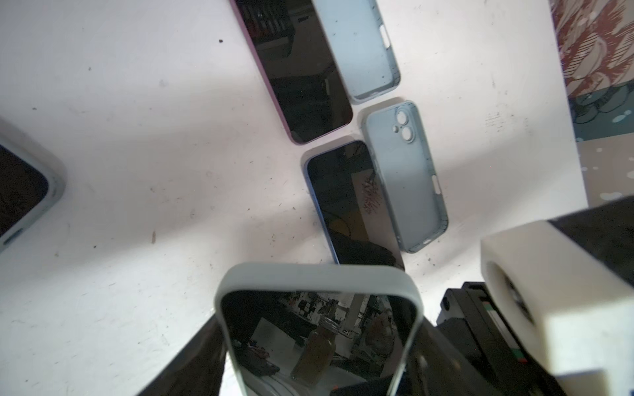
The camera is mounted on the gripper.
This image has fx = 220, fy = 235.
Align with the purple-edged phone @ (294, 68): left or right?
left
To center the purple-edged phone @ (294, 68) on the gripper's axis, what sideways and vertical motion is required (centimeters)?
1.9 centimeters left; 9.2 centimeters up
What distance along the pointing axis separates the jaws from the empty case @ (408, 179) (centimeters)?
17.1 centimeters
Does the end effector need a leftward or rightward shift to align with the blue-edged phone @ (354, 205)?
right
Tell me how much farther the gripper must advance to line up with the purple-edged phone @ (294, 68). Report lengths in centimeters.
16.2 centimeters
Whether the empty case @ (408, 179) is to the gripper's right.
yes
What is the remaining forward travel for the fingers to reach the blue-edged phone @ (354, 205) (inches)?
5.0 inches
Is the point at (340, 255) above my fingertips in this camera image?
yes
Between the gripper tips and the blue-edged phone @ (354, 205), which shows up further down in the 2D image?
the gripper tips
